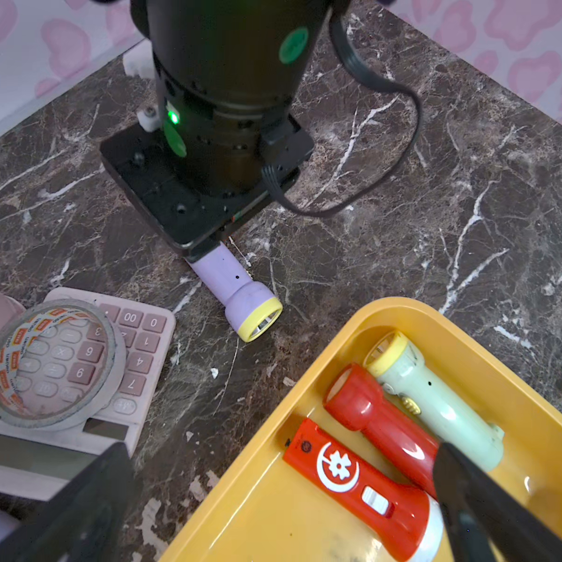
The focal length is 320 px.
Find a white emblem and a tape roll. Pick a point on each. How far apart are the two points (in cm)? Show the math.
White emblem: at (336, 461), depth ≈ 23.7 cm
Tape roll: at (52, 313), depth ≈ 25.6 cm
Difference in the image plane ≈ 24.9 cm
Depth difference = 25.6 - 23.7 = 1.9 cm
Total distance = sqrt(difference in the image plane^2 + depth difference^2) = sqrt(24.9^2 + 1.9^2) = 25.0 cm
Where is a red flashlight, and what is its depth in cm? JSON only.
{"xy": [395, 508], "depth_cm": 22.3}
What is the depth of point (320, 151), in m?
0.371
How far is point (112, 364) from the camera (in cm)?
23.8
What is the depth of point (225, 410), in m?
0.276
